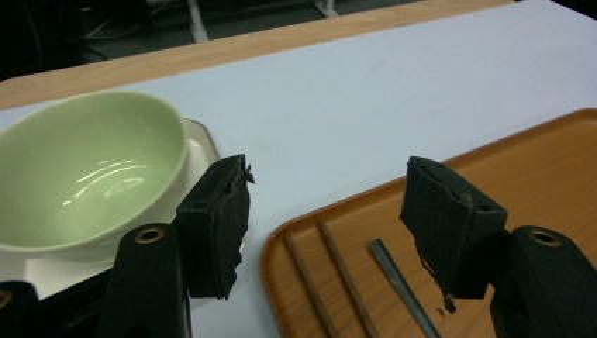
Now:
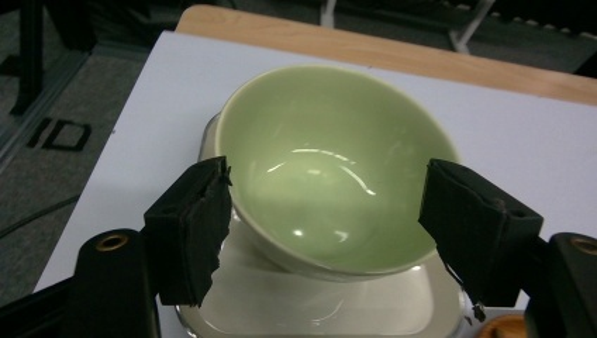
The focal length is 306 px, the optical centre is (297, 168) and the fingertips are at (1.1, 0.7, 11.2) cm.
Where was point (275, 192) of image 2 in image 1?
[84, 214]
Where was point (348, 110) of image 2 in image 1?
[122, 121]
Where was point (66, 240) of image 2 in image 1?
out of view
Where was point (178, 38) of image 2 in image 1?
out of view
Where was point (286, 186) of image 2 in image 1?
[94, 206]
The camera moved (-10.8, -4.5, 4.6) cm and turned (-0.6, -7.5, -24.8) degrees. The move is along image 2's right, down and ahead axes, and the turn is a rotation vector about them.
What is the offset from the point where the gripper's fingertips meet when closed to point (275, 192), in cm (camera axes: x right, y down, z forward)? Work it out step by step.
Match in image 1: (84, 214)
Lens distortion: small
Corrected for the turn = (84, 214) rotated by (0.6, 7.5, 24.8) degrees = (139, 129)
Disparity in x = 139 − 275 = -136 px
Pixels from centre = 139 − 297 = -158 px
Depth = (focal length × move right − pixels from centre × move ahead) / disparity = (306 × (-10.8) − (-158) × 4.6) / (-136) = (-3304.8 − (-726.8)) / (-136) = -2578 / (-136) = 19.0 cm
Right of the camera = (x − centre x) × depth / focal length = (275 − 297) × 19.0 / 306 = -1.4 cm
Down from the camera = (y − centre y) × depth / focal length = (192 − 168) × 19.0 / 306 = 1.5 cm
Offset = (right, down, depth) − fingertips = (-1.4, 1.5, 19.0) − (1.1, 0.7, 11.2) = (-2.5, 0.8, 7.8) cm
Between the fingers? no
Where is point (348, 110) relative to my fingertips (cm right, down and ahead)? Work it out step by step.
Match in image 1: (122, 121)
Lens distortion: small
Corrected for the turn = (122, 121) rotated by (0.6, 7.5, 24.8) degrees = (204, 63)
Disparity in x = 204 − 348 = -144 px
Pixels from centre = 204 − 297 = -93 px
Depth = (focal length × move right − pixels from centre × move ahead) / disparity = (306 × (-10.8) − (-93) × 4.6) / (-144) = (-3304.8 − (-427.8)) / (-144) = -2877 / (-144) = 20.0 cm
Right of the camera = (x − centre x) × depth / focal length = (348 − 297) × 20.0 / 306 = 3.3 cm
Down from the camera = (y − centre y) × depth / focal length = (110 − 168) × 20.0 / 306 = -3.8 cm
Offset = (right, down, depth) − fingertips = (3.3, -3.8, 20.0) − (1.1, 0.7, 11.2) = (2.2, -4.5, 8.8) cm
Between the fingers? no
